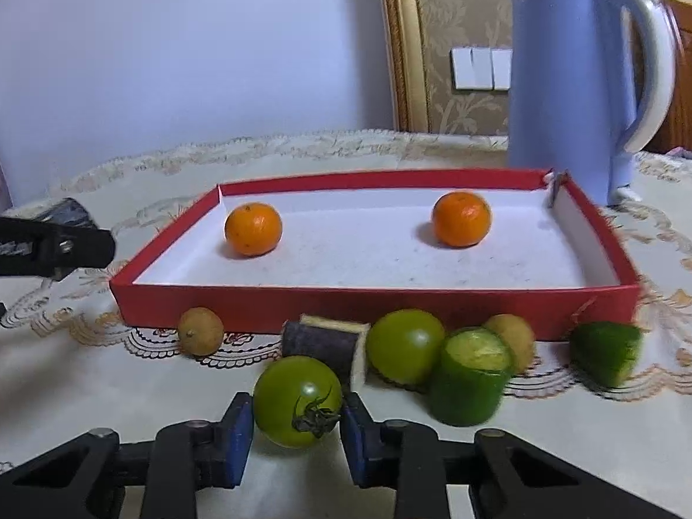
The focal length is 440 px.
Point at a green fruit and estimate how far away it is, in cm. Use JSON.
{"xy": [403, 343], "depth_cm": 18.6}
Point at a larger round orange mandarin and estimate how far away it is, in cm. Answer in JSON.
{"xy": [462, 216], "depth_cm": 28.7}
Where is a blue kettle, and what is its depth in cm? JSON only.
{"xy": [575, 118], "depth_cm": 31.8}
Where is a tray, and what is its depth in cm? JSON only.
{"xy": [357, 253], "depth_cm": 31.3}
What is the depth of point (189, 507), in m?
0.064
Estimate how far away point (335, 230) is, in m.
0.353
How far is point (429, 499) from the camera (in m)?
0.065
